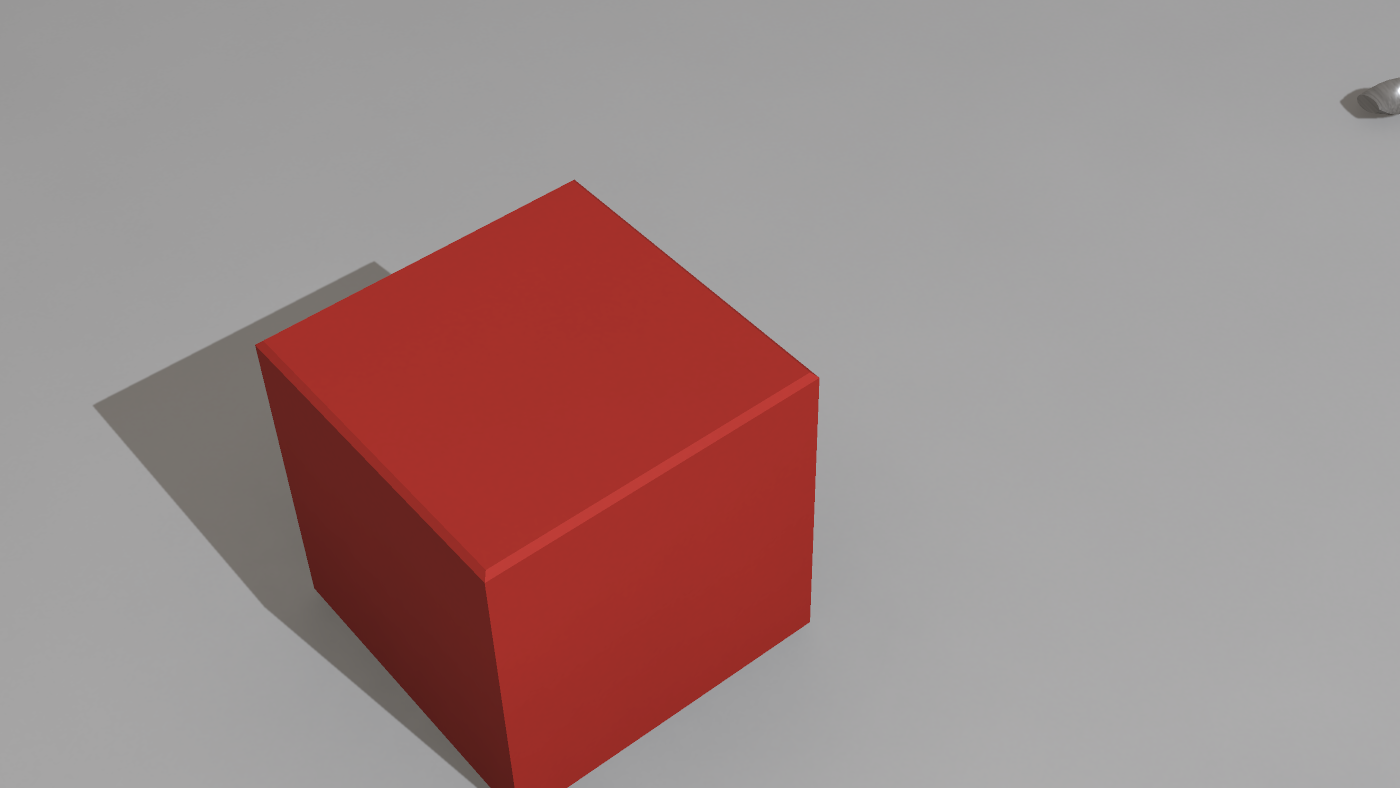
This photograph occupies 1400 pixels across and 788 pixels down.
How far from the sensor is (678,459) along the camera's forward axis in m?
0.242

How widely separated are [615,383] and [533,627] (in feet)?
0.106

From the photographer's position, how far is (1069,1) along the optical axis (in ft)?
1.300

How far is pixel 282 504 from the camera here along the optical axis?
0.306 meters

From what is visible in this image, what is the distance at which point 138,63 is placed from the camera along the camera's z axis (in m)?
0.386

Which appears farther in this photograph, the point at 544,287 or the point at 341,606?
the point at 341,606

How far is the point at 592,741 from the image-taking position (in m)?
0.266

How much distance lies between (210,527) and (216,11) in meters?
0.138

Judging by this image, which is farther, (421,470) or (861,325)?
(861,325)

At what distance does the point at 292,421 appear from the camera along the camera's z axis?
260 mm

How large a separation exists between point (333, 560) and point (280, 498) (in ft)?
0.110

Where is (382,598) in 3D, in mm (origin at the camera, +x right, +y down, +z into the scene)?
(-42, 27, 266)

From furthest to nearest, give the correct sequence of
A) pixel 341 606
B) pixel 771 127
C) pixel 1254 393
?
pixel 771 127, pixel 1254 393, pixel 341 606

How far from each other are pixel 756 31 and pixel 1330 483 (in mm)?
148

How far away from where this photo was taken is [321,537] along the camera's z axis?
276 millimetres

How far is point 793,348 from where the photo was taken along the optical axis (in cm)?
32.8

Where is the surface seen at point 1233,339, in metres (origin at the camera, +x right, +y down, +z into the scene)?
(0.088, -0.009, 0.328)
